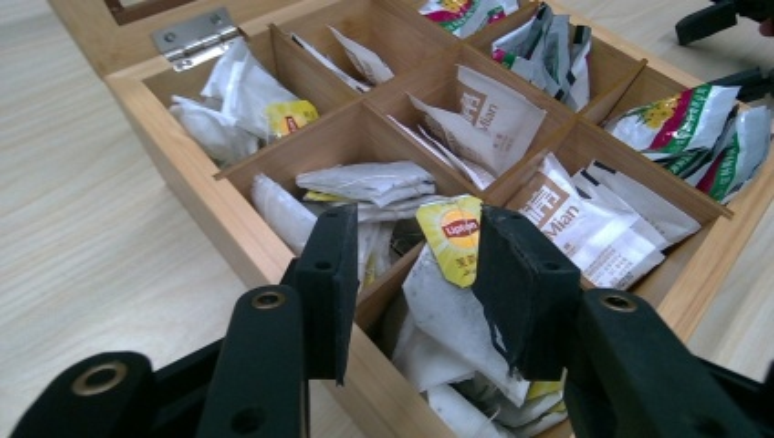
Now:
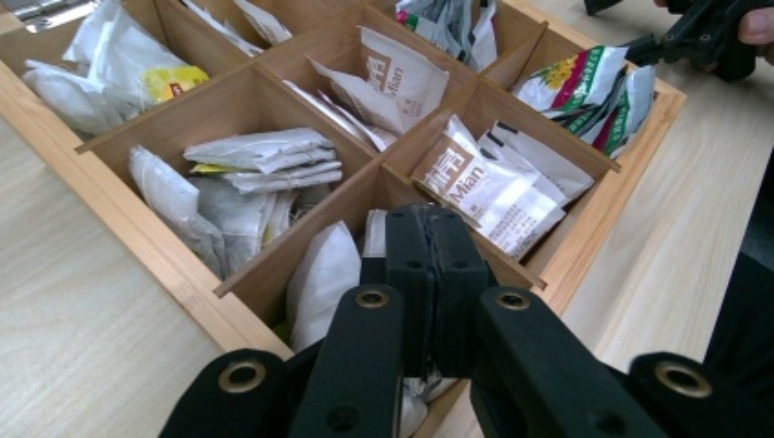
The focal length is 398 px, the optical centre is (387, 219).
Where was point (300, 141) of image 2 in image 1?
[408, 176]
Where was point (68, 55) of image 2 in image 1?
[205, 91]
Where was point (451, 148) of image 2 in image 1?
[547, 186]
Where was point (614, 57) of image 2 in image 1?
[723, 97]
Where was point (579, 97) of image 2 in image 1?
[683, 138]
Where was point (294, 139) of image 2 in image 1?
[403, 174]
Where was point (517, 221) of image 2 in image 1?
[611, 262]
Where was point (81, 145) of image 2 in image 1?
[218, 172]
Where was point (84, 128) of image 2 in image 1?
[214, 155]
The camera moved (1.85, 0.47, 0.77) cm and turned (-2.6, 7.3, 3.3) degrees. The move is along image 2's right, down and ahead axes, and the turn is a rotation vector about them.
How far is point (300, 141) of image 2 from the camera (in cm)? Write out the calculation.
In image 1: (408, 176)
Lens distortion: small
With the camera's turn undone = (408, 176) rotated by (2.6, -7.3, -3.3) degrees = (354, 158)
Parallax in x = 354 - 300 = 54 px
Pixels from centre = 354 - 387 = -33 px
Depth = (focal length · move right - pixels from centre · move ahead) / parallax = (398 · 1.85 - (-33) · 0.77) / 54 = (736.3 - (-25.41)) / 54 = 761.71 / 54 = 14.1 cm
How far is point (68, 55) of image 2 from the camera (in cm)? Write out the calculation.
In image 1: (205, 91)
Lens distortion: small
With the camera's turn undone = (205, 91) rotated by (2.6, -7.3, -3.3) degrees = (127, 74)
Parallax in x = 127 - 68 = 59 px
Pixels from centre = 127 - 387 = -260 px
Depth = (focal length · move right - pixels from centre · move ahead) / parallax = (398 · 1.85 - (-260) · 0.77) / 59 = (736.3 - (-200.2)) / 59 = 936.5 / 59 = 15.9 cm
